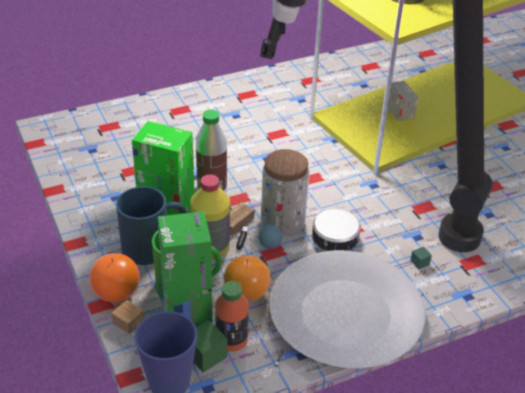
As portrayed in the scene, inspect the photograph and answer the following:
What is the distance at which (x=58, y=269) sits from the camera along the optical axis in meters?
2.289

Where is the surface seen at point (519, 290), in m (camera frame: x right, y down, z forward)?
(0.440, 0.161, 1.428)

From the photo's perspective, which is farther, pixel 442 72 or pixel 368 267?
pixel 442 72

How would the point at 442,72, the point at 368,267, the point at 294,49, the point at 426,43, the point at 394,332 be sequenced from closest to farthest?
the point at 394,332 → the point at 368,267 → the point at 442,72 → the point at 426,43 → the point at 294,49

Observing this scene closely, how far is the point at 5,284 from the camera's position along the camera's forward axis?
7.356ft

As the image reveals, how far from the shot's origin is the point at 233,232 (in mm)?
1506

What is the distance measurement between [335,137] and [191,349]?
2.288 ft

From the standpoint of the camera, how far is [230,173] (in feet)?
5.392

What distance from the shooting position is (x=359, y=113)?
1.784 m

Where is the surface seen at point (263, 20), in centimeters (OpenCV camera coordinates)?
(0.5, -70.8, 336.1)

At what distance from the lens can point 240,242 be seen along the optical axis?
1.479 metres

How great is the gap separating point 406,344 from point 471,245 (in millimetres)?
267

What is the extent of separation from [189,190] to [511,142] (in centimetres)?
69.6

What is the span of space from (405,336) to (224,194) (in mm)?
378

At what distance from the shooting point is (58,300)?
220.4cm

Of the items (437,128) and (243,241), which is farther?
(437,128)

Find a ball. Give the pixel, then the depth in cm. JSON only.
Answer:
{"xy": [270, 237], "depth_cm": 145.7}

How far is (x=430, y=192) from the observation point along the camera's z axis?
5.301 feet
